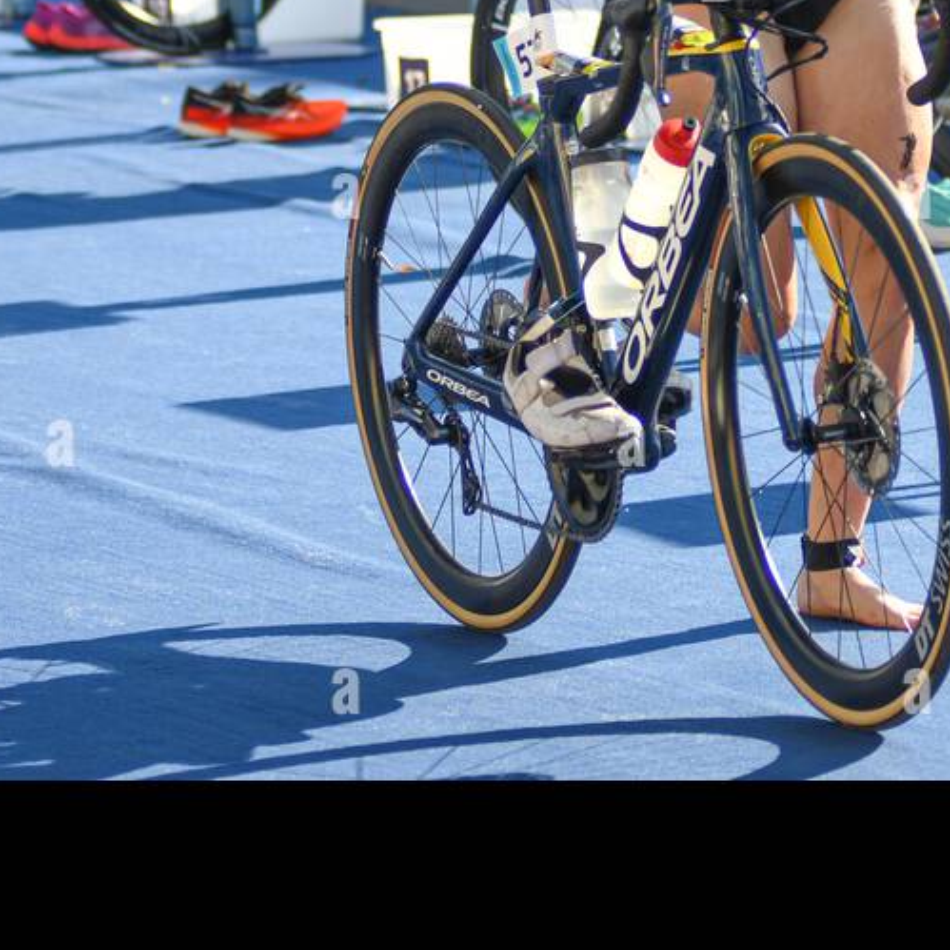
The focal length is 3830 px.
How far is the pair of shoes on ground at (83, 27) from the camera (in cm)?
1318.8
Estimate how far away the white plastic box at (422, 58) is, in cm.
1130.5
